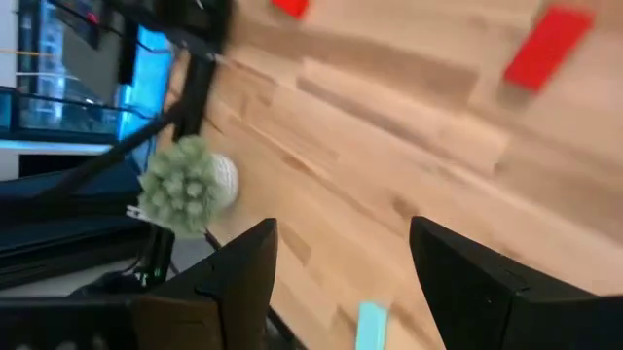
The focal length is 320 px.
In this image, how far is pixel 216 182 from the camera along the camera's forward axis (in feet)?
1.57

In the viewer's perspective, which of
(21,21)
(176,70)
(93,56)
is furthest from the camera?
(21,21)

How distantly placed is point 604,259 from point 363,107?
0.846 ft

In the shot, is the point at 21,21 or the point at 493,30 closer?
the point at 493,30

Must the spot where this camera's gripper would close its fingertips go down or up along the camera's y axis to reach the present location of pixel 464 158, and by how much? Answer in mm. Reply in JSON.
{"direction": "up", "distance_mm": 34}

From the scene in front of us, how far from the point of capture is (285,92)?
1.534 ft

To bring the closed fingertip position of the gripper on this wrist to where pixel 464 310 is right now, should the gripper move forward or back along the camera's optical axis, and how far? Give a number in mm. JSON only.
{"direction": "back", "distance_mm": 35}

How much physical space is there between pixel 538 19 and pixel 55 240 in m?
2.97

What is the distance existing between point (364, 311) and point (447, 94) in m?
0.26

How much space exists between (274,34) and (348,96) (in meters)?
0.18

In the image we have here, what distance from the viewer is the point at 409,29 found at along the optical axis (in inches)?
13.24

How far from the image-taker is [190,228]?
47.1 centimetres

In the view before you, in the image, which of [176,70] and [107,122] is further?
[107,122]

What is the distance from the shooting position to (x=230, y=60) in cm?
56.6

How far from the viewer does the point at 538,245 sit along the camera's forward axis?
0.853 feet

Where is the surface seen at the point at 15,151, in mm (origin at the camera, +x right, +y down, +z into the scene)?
(-2658, -213, 2744)

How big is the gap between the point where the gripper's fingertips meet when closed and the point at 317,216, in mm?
318

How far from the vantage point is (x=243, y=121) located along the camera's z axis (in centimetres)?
53.8

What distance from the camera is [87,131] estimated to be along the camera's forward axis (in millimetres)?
3293

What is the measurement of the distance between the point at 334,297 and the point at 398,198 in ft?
0.52

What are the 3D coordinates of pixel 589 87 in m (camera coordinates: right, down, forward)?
(0.207, -0.068, 0.239)

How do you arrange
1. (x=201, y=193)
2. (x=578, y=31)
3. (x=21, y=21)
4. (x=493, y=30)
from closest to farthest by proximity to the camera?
(x=578, y=31) → (x=493, y=30) → (x=201, y=193) → (x=21, y=21)

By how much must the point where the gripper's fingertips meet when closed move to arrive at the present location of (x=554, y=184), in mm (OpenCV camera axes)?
(181, -11, 144)

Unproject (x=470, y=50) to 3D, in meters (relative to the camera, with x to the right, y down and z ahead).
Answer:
(0.144, -0.118, 0.295)

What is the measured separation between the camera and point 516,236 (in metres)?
0.27

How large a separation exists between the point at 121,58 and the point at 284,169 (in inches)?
25.20

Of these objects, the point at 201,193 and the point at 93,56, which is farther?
the point at 93,56
